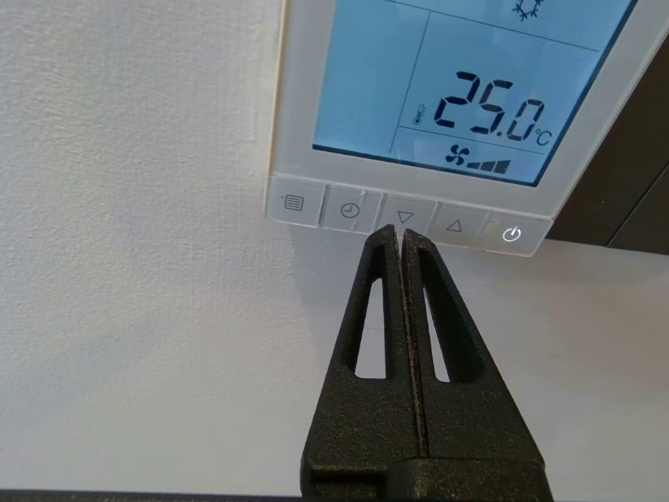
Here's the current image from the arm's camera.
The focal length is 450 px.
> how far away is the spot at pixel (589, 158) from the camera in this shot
4.5 inches.
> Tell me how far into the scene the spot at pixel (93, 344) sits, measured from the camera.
7.2 inches.
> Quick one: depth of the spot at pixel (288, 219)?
5.0 inches.
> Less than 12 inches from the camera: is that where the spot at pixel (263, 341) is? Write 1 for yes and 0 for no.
1
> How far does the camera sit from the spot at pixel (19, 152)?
5.2 inches.
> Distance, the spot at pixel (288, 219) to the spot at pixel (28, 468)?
8.5 inches.
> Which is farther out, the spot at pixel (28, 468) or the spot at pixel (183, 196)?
The spot at pixel (28, 468).
